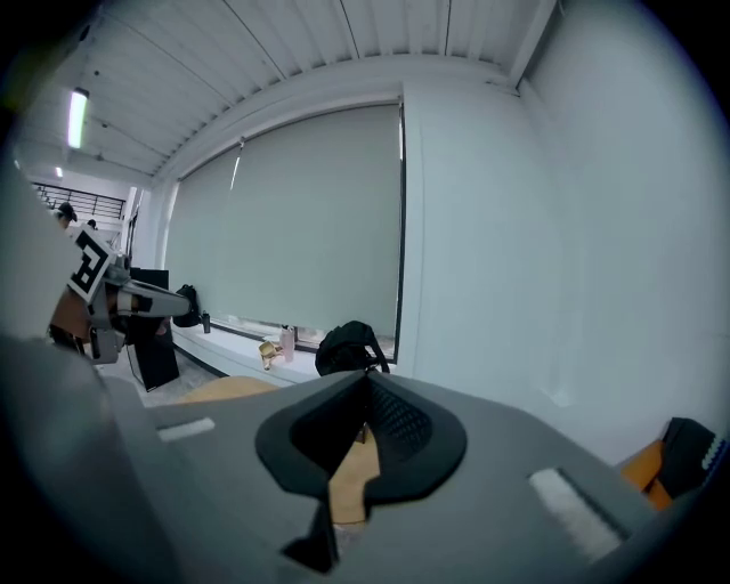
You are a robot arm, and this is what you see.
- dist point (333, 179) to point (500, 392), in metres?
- The distance is about 1.837 metres.
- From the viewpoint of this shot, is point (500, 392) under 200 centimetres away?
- yes
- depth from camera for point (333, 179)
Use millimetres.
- Around 1177 millimetres.
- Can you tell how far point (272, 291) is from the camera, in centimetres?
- Point (272, 291) sits about 133.2 centimetres away.
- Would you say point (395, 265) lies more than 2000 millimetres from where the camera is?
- no
